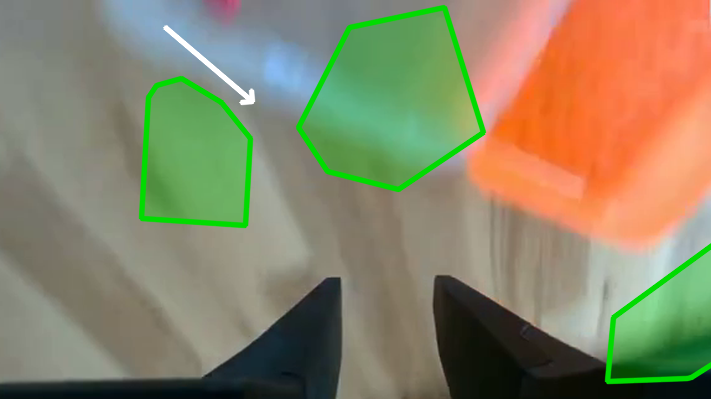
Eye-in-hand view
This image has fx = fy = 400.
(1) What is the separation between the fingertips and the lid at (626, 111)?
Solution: 17.9 centimetres
